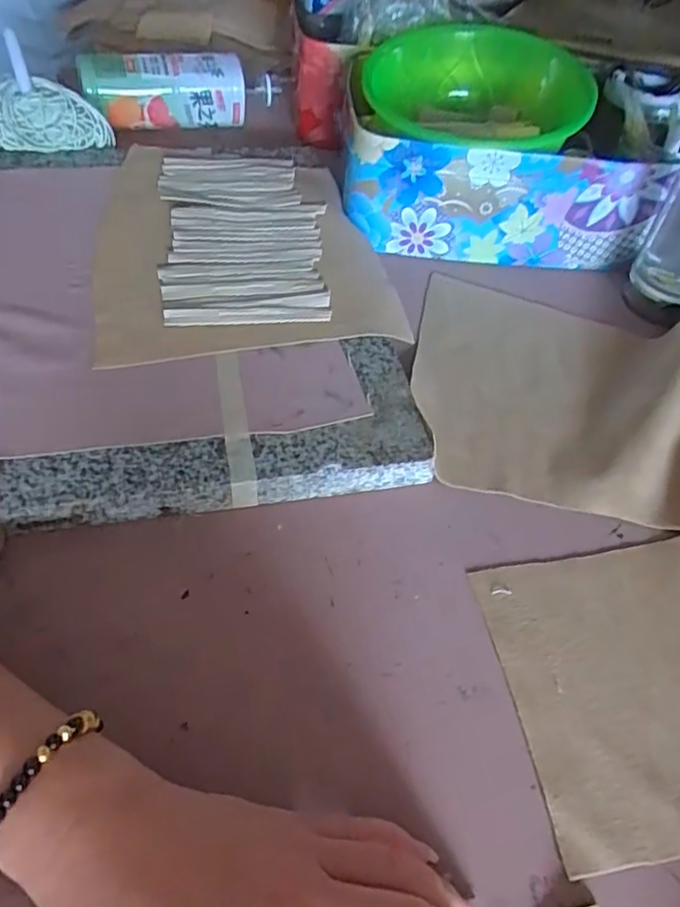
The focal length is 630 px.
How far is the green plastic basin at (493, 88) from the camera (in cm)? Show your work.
Edges: (360, 73), (598, 96)
Physical size ≈ 21.3 cm
Size in pixels = sqrt((598 - 360)^2 + (96 - 73)^2) = 239 px
Depth = focal length * physical size / size in pixels = 630 * 21.3 / 239 = 56.1 cm
